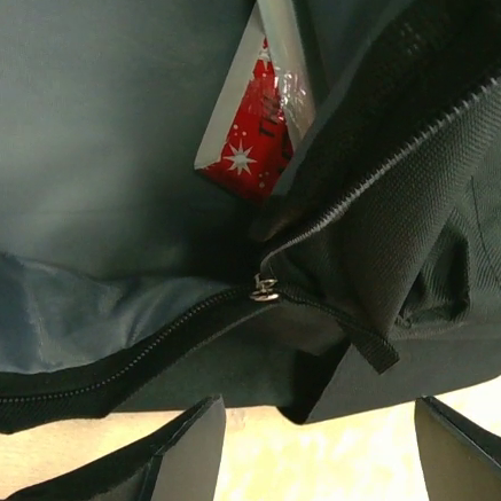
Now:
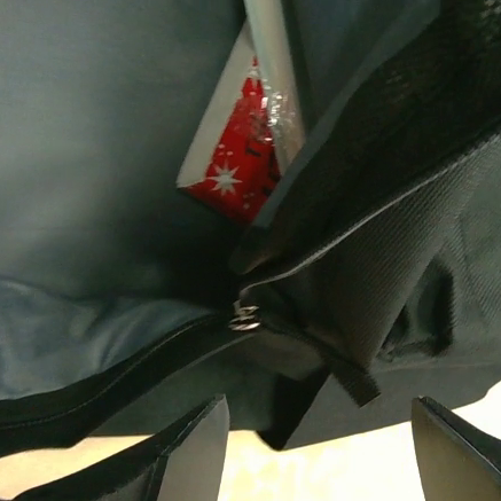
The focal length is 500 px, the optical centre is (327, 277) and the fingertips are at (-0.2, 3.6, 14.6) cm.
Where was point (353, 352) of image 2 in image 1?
[372, 318]
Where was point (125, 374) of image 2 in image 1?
[151, 347]
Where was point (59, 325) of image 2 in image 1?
[87, 303]
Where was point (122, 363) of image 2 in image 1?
[148, 339]
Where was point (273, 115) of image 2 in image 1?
[285, 94]
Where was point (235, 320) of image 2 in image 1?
[256, 293]
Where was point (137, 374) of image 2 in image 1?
[162, 347]
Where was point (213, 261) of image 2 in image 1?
[232, 242]
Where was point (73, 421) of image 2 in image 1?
[104, 393]
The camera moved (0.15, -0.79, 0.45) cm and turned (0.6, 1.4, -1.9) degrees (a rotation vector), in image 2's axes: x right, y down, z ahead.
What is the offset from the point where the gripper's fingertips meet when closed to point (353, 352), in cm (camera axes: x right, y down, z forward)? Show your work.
Same point in image 1: (372, 318)
Lens distortion: small
With the camera's turn undone = (372, 318) rotated by (-0.6, -1.4, 1.9) degrees = (358, 324)
Disparity in y = 324 - 352 = -28 px
Pixels from centre = 324 - 277 = 47 px
Depth = (focal length * move down - pixels from centre * move ahead) / disparity = (500 * (-0.79) - 47 * 0.45) / (-28) = (-395 - 21.15) / (-28) = -416.15 / (-28) = 14.9 cm
Right of the camera = (x - centre x) * depth / focal length = (353 - 327) * 14.9 / 500 = 0.8 cm
Down from the camera = (y - centre y) * depth / focal length = (352 - 277) * 14.9 / 500 = 2.2 cm
Offset = (right, down, depth) - fingertips = (0.8, 2.2, 14.9) - (-0.2, 3.6, 14.6) = (1.0, -1.4, 0.3) cm
If I closed now, would that point be between the fingertips? maybe
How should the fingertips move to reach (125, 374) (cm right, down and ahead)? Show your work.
Same point in image 1: (151, 347)
Lens distortion: small
With the camera's turn undone = (151, 347) rotated by (-0.6, -1.4, 1.9) degrees = (135, 347)
Disparity in y = 347 - 374 = -27 px
Pixels from centre = 347 - 277 = 70 px
Depth = (focal length * move down - pixels from centre * move ahead) / disparity = (500 * (-0.79) - 70 * 0.45) / (-27) = (-395 - 31.5) / (-27) = -426.5 / (-27) = 15.8 cm
Right of the camera = (x - centre x) * depth / focal length = (125 - 327) * 15.8 / 500 = -6.4 cm
Down from the camera = (y - centre y) * depth / focal length = (374 - 277) * 15.8 / 500 = 3.1 cm
Offset = (right, down, depth) - fingertips = (-6.4, 3.1, 15.8) - (-0.2, 3.6, 14.6) = (-6.2, -0.5, 1.2) cm
If I closed now, would that point be between the fingertips? no
